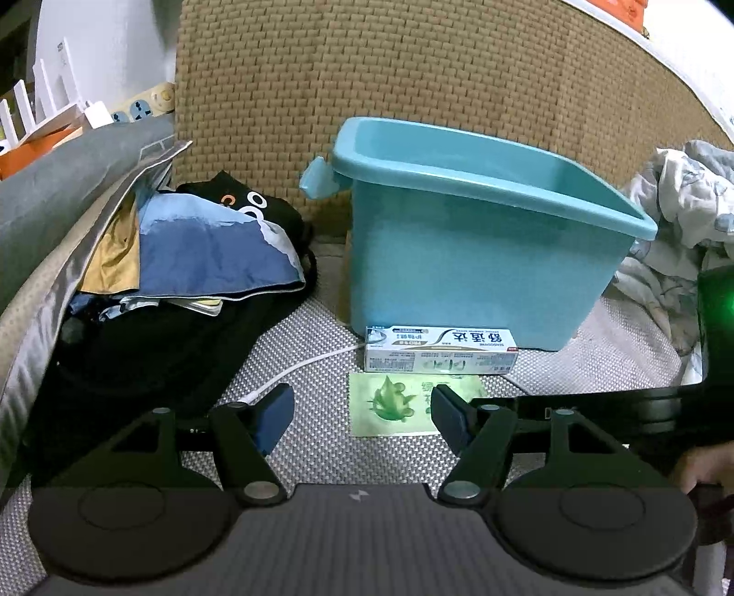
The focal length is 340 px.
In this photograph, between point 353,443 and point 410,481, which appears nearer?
point 410,481

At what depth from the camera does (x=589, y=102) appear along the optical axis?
359 mm

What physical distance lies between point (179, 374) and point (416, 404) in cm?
16.9

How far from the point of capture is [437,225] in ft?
0.689

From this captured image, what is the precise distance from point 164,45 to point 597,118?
74.3cm

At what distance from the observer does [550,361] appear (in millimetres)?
286

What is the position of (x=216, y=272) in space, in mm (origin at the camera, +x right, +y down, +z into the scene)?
(-121, -30, 267)

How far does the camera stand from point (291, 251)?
305 millimetres

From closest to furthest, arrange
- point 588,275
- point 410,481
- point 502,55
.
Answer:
point 410,481, point 588,275, point 502,55

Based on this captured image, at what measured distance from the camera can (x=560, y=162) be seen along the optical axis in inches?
12.40

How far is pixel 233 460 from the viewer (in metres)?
0.069

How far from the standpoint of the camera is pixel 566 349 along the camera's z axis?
0.302 m

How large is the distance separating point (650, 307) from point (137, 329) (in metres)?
0.537

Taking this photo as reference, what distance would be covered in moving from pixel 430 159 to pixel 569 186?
0.526ft

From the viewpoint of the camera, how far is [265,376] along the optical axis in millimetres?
247

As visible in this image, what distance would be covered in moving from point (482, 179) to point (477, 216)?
27mm

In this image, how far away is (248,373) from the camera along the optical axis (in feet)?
0.814

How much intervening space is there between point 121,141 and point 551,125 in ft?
1.798

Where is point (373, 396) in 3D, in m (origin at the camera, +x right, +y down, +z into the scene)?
(0.008, 0.064, 0.243)

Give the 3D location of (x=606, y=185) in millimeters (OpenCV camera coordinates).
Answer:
(236, -118, 256)

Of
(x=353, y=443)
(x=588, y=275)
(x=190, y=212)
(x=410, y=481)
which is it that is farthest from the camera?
(x=190, y=212)

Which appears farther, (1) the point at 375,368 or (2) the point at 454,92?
(2) the point at 454,92

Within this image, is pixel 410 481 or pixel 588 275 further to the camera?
pixel 588 275
